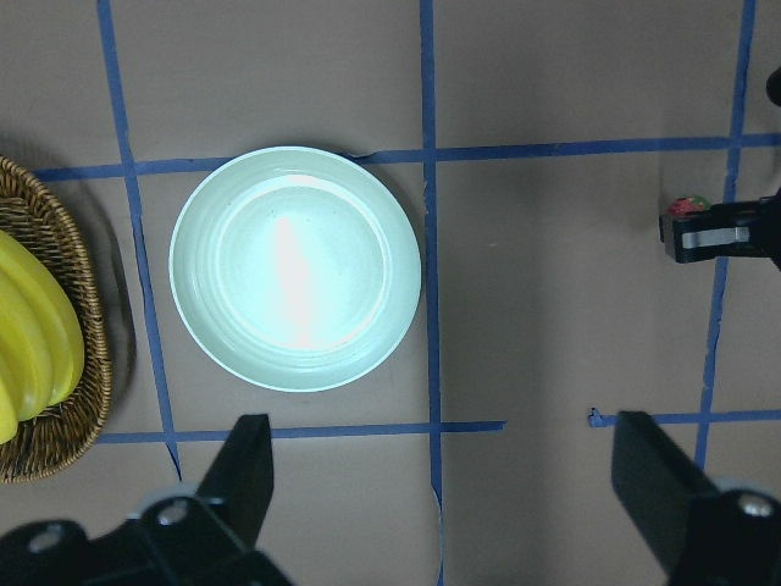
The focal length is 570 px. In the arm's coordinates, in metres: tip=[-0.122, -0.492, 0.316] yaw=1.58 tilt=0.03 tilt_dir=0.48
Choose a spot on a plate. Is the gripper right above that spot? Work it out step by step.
Plate: at (294, 259)
Going straight down, the gripper lands at: (418, 254)
Error right in the image ≈ -0.100 m
Error up in the image ≈ -0.005 m
Image right, in the arm's axes = (cos(yaw), sin(yaw)) = (cos(1.58), sin(1.58)) = (-0.009, 1.000)
Image up, in the arm's axes = (-sin(yaw), cos(yaw)) = (-1.000, -0.009)
Move = error right * image right + error up * image up = -0.100 * (-0.009, 1.000) + (-0.005) * (-1.000, -0.009) = (0.006, -0.100) m
New position = tip + move = (-0.122, -0.492) + (0.006, -0.100) = (-0.116, -0.592) m
Length of the move = sqrt(0.006^2 + (-0.100)^2) = 0.100 m
Lined up (within 0.02 m)? 0.100 >= 0.02, so no
